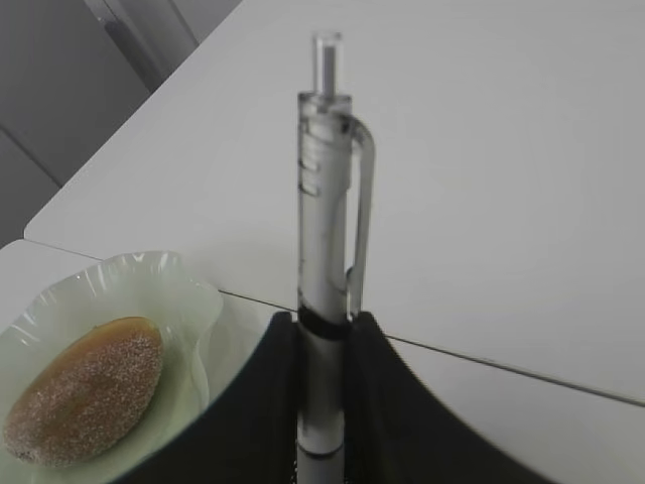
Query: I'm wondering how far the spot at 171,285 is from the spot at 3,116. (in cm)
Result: Around 82.9 centimeters
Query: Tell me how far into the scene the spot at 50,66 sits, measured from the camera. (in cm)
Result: Around 105.3 centimeters
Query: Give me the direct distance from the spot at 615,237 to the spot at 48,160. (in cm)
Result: Around 107.4 centimeters
